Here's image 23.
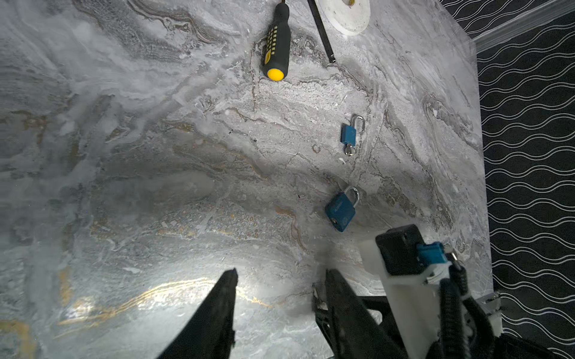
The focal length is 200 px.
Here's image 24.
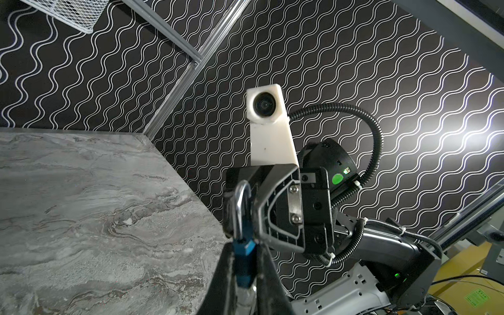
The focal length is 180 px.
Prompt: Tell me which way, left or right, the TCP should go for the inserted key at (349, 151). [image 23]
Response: right

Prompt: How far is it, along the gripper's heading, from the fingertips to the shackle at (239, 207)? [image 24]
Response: about 0.2 inches

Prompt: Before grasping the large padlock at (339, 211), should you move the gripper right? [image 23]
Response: yes

